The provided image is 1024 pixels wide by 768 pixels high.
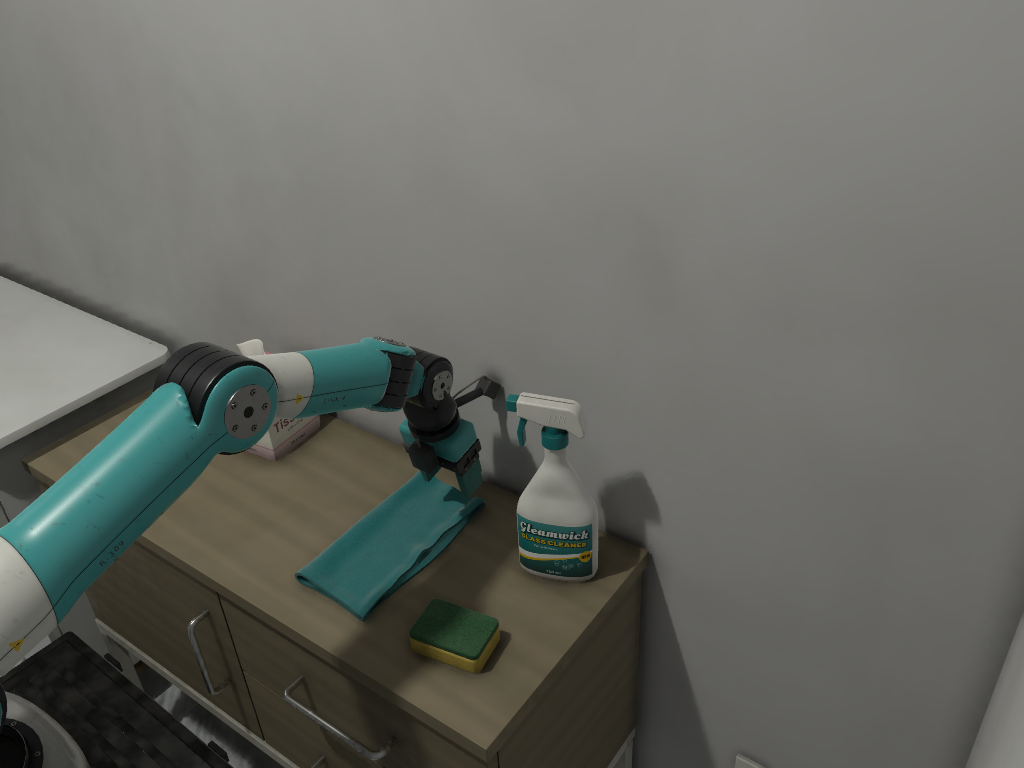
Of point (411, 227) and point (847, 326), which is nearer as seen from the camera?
point (847, 326)

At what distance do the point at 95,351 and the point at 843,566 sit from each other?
1404mm

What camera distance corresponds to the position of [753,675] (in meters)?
1.20

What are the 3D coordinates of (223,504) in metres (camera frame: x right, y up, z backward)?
(-0.438, -0.183, -1.334)

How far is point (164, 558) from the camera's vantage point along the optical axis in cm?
127.3

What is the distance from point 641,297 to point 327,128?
1.656 feet

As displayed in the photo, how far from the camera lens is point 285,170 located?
129.2 cm

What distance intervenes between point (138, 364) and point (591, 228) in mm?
1033

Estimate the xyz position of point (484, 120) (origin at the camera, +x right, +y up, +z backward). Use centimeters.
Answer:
(-3.2, 30.9, -103.2)

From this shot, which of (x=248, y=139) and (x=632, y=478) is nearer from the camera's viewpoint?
(x=632, y=478)

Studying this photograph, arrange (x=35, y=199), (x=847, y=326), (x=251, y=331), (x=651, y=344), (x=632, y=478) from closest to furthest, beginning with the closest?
(x=847, y=326), (x=651, y=344), (x=632, y=478), (x=251, y=331), (x=35, y=199)

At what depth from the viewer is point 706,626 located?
121.3cm

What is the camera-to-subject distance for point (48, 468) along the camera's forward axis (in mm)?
1434

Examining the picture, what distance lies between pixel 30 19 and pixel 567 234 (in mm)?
1105

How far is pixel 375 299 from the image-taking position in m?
1.31

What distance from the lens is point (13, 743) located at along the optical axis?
0.78 metres

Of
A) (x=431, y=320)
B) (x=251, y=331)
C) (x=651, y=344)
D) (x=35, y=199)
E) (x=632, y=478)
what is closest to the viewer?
(x=651, y=344)

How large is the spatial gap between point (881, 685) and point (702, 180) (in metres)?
0.66

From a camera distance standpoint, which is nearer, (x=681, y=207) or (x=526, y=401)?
(x=681, y=207)

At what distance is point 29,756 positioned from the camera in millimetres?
772

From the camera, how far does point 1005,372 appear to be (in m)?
0.81

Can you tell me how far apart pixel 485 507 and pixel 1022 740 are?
0.96 m

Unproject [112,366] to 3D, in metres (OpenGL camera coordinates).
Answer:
(-0.752, 0.033, -1.655)
